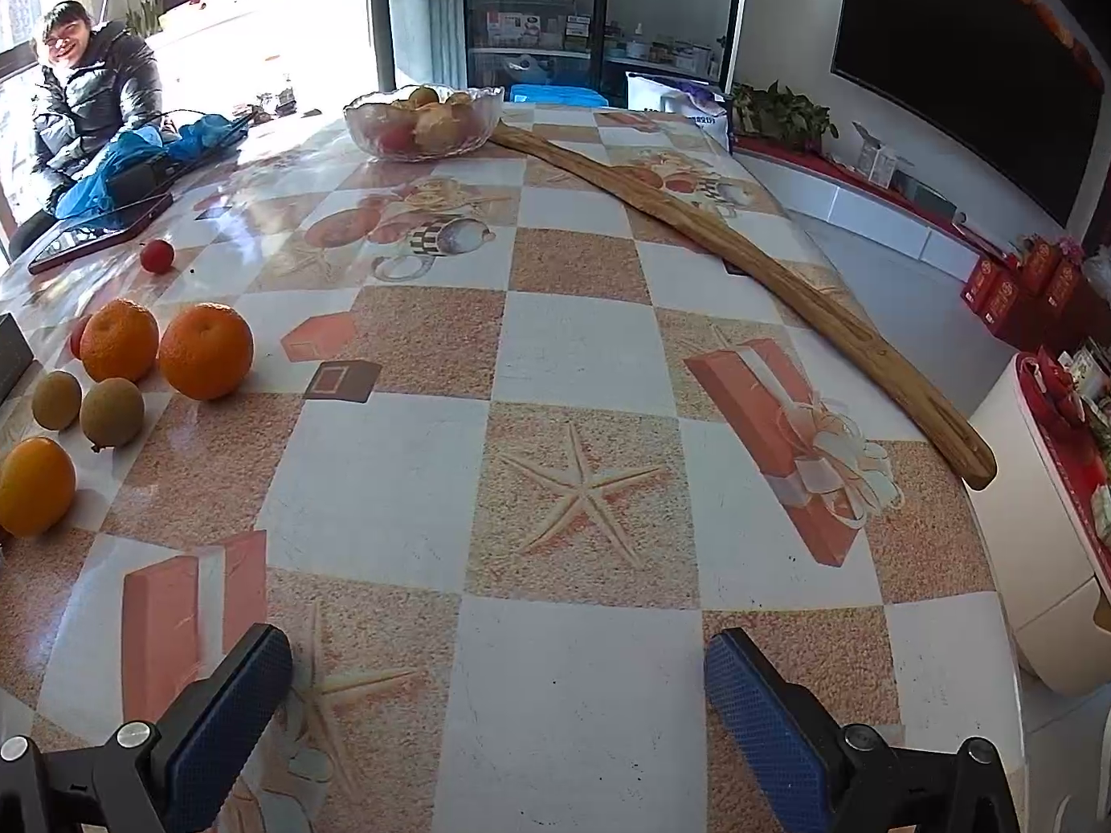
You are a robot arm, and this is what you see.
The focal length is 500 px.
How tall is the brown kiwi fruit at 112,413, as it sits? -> 0.022 meters.
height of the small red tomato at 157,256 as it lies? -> 0.016 meters.
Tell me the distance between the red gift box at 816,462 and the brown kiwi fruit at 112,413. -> 0.246 meters.
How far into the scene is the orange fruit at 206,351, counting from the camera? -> 0.141 meters.
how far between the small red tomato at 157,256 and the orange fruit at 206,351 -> 0.153 meters.
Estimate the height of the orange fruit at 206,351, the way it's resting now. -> 0.031 meters.
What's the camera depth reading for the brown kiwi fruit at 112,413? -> 0.136 meters.
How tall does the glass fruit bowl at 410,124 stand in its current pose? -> 0.046 meters.
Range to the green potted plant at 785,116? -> 1.230 meters.
